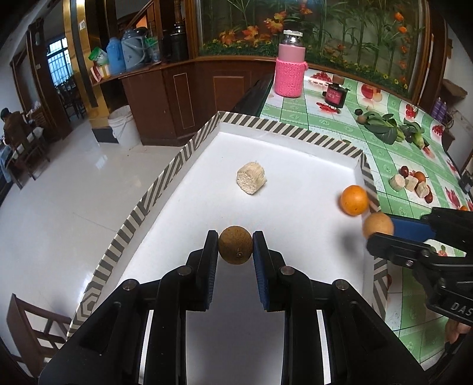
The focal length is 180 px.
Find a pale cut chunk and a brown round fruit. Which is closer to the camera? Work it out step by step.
Pale cut chunk: pixel (252, 178), depth ≈ 18.4 cm
Brown round fruit: pixel (235, 249), depth ≈ 11.1 cm
Depths: 11.1 < 18.4
Closer to the camera: brown round fruit
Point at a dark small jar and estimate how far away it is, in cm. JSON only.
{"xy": [335, 93], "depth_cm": 38.1}
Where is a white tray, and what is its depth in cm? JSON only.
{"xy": [295, 154], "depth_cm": 25.1}
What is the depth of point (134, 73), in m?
1.009
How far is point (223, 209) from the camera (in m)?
0.187
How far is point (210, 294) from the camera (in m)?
0.077
